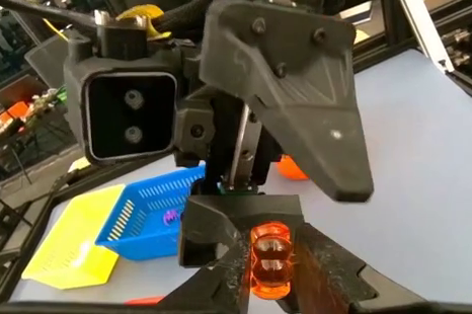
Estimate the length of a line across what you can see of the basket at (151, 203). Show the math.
Physical span ≈ 12.3 cm
Edges: (131, 260), (161, 176)
Span in pixels = √((161 − 131)² + (260 − 176)²) = 89 px
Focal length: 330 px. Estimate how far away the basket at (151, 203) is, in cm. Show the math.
Depth = focal length × physical span / span in pixels = 330 × 12.3 / 89 = 45.6 cm
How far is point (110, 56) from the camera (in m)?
0.14
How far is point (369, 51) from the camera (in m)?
0.56
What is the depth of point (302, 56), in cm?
12.4
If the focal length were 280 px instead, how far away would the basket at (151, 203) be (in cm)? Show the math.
Depth = focal length × physical span / span in pixels = 280 × 12.3 / 89 = 38.7 cm
